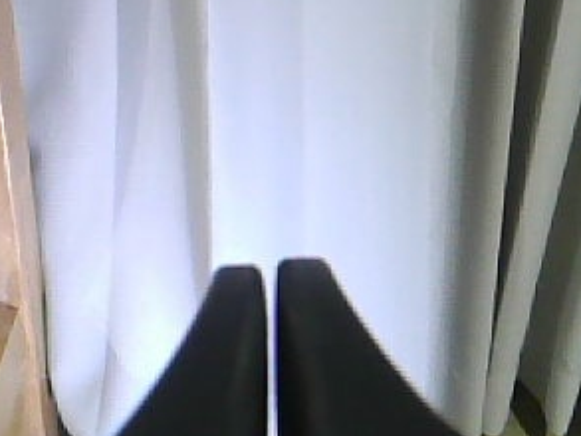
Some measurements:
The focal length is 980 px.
Prompt: From the camera's point of view, which is nearer: point (x=530, y=326) or point (x=203, y=145)?
(a) point (x=203, y=145)
(b) point (x=530, y=326)
Response: a

Prompt: What is the Euclidean distance between point (x=464, y=331) and point (x=203, y=145)?
(a) 19 cm
(b) 48 cm
(c) 12 cm
(d) 30 cm
Response: b

Prompt: How far are point (x=348, y=308) and point (x=133, y=2) from each other?
(a) 124 cm
(b) 82 cm
Response: b

Prompt: What's the distance from my viewpoint to point (x=133, y=2)?
(a) 89 cm
(b) 195 cm
Response: a

Prompt: Camera-wise, point (x=290, y=349) or point (x=464, y=331), which is closer?
(a) point (x=464, y=331)
(b) point (x=290, y=349)
Response: b

